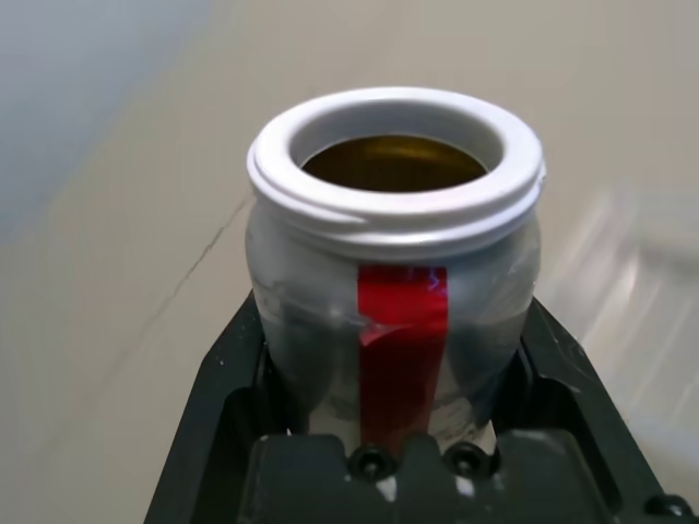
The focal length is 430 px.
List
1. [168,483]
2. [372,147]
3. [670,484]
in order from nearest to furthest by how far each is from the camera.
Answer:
[168,483] < [372,147] < [670,484]

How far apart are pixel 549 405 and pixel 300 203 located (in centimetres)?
5.7

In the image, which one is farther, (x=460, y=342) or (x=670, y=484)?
(x=670, y=484)

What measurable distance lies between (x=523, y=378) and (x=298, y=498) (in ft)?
0.15

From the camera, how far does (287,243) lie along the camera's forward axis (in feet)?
0.22

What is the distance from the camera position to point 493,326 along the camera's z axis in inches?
2.76

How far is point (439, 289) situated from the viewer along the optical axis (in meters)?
0.06

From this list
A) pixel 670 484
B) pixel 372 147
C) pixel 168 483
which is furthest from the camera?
pixel 670 484

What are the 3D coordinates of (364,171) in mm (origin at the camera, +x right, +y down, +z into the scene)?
(3, -20, 92)

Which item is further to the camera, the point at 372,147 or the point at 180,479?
the point at 372,147

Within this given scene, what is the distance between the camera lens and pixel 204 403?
75 millimetres

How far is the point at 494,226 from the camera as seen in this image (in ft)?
0.20

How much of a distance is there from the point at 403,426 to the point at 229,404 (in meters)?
0.03

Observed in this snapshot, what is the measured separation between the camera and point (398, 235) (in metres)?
0.06

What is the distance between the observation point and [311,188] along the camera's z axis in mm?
63

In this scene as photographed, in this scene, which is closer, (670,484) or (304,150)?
(304,150)

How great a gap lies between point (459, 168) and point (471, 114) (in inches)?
0.42

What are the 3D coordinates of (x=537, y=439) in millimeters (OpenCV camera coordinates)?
(28, 26, 63)

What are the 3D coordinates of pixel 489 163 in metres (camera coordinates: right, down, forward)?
(0.026, -0.018, 0.079)

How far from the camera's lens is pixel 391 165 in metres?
0.09

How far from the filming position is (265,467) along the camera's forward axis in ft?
0.20

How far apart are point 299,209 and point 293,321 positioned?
0.067 ft
